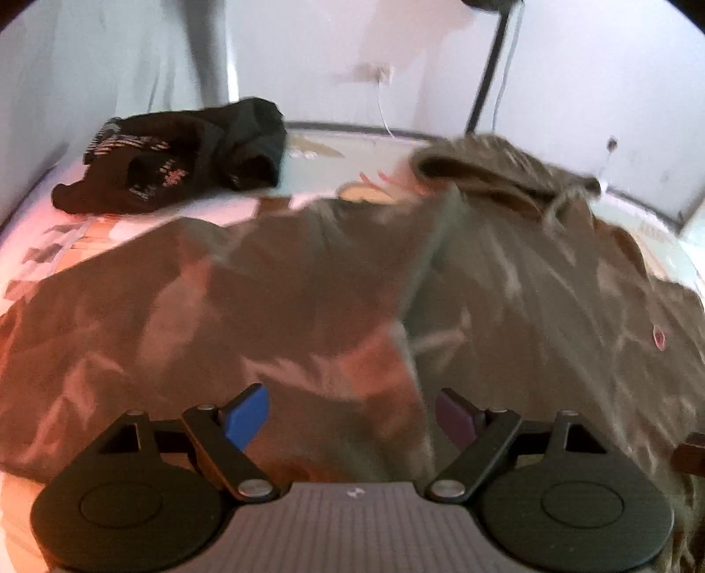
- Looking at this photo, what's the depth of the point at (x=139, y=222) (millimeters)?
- Roughly 271 millimeters.
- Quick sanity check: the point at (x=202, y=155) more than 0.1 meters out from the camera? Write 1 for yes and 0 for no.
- 1
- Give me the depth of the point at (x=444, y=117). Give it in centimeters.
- I'd estimate 119.1 centimeters.
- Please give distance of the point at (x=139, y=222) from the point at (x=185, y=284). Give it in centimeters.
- The distance is about 12.5 centimeters.
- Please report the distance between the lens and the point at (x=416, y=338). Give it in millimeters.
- The point at (x=416, y=338) sits about 226 millimeters away.
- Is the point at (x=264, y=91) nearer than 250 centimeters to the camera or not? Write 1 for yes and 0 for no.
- 1
